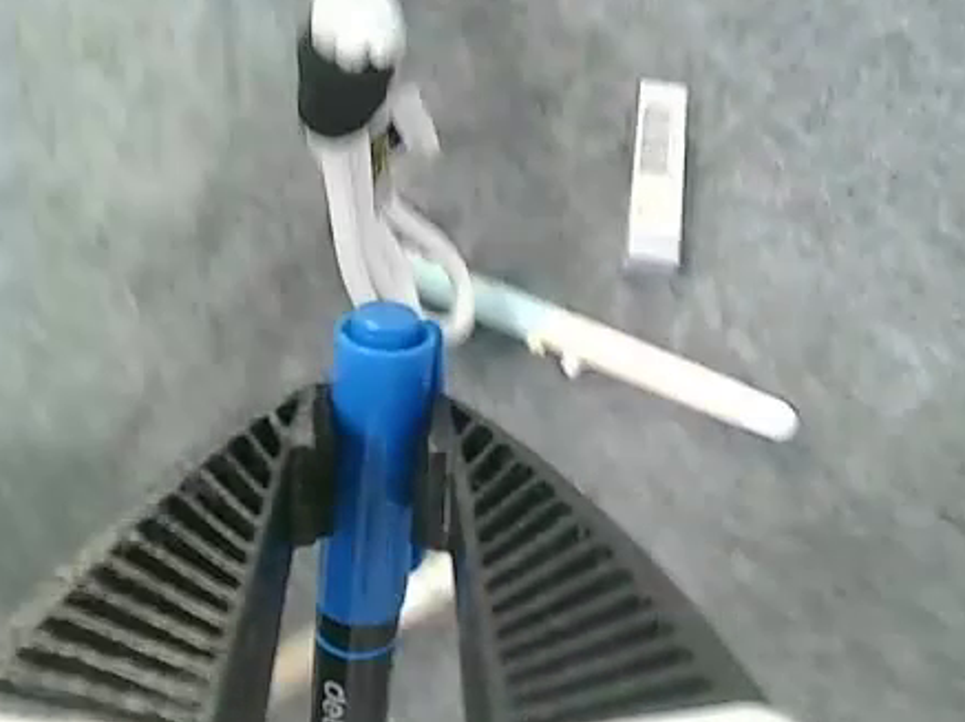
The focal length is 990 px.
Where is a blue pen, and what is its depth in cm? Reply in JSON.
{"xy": [385, 380], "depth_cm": 12.1}
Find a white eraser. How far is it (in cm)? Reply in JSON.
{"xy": [659, 142], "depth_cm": 32.3}
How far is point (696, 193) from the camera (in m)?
0.32
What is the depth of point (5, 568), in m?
0.29
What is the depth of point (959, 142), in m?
0.33
